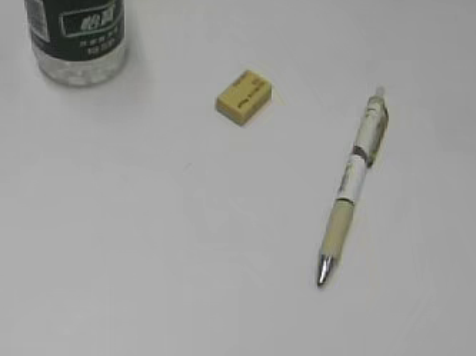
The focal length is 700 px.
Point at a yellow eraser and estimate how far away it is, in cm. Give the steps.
Location: (243, 95)
Opposite edges: (225, 116), (264, 78)
Span in the image = √((264 - 225)² + (116 - 78)²) = 54 px
Physical span ≈ 3.5 cm
Distance = focal length · physical span / span in the image = 700 · 3.5 / 54 = 45.4 cm
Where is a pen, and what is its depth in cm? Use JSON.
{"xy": [353, 186], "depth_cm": 40.3}
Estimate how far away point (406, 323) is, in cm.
37.0
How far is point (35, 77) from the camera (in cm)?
44.7
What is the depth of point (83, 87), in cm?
44.4
